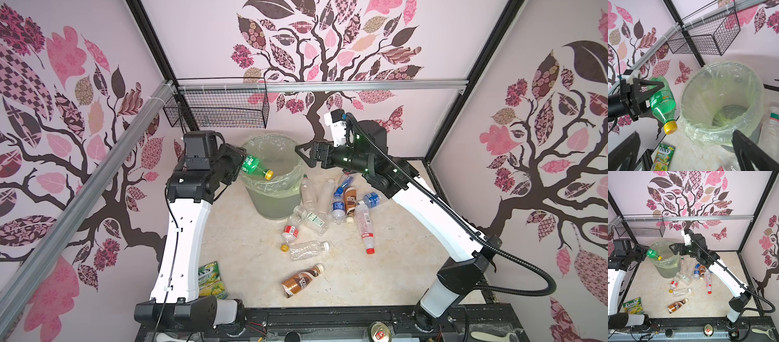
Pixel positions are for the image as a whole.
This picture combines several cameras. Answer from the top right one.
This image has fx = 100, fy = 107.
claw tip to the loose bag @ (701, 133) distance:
17 cm
